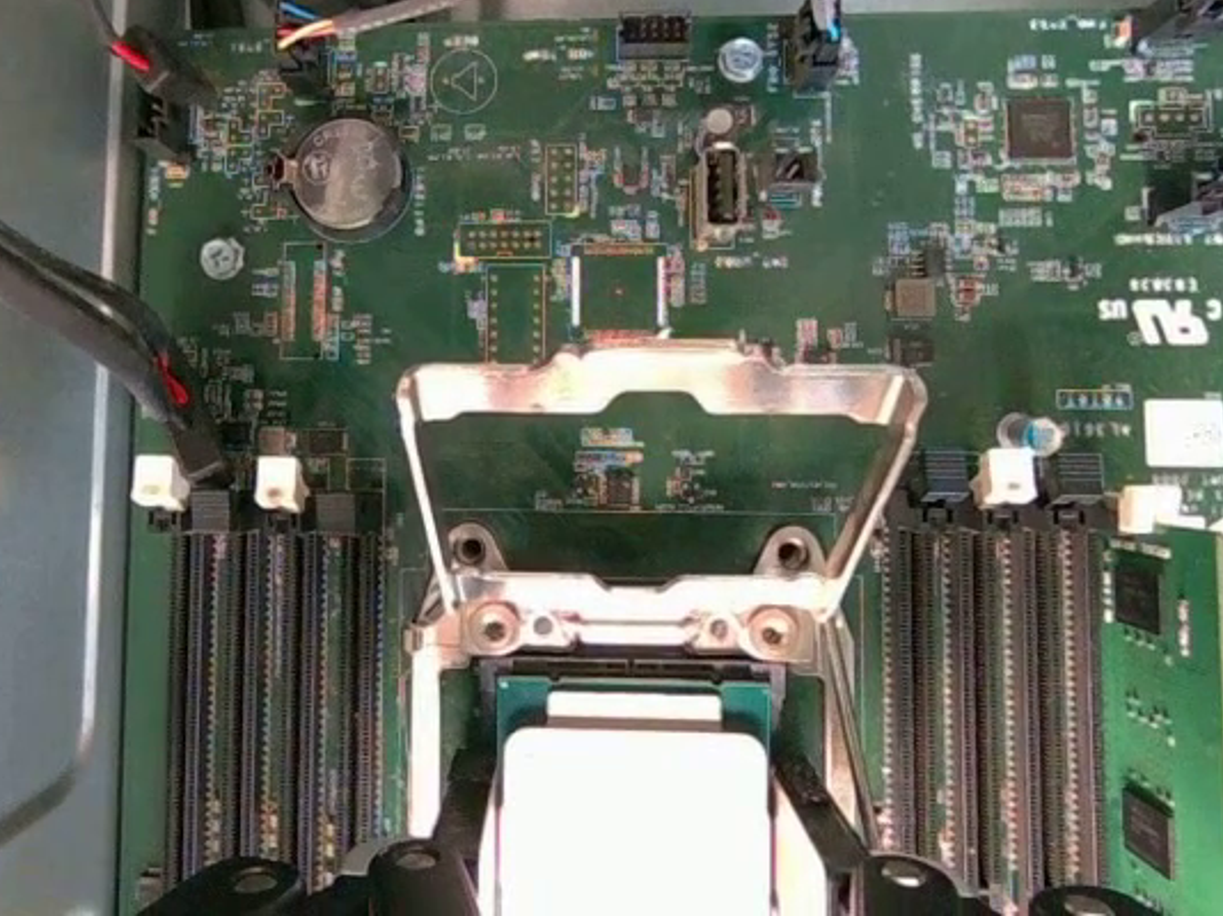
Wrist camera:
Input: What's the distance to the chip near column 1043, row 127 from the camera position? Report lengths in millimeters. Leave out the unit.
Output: 159
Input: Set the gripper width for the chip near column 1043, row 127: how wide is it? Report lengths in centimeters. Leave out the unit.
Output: 1.1
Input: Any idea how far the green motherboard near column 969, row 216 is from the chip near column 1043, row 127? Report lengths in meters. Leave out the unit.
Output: 0.021
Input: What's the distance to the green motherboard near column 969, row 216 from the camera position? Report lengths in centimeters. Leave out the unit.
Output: 15.9
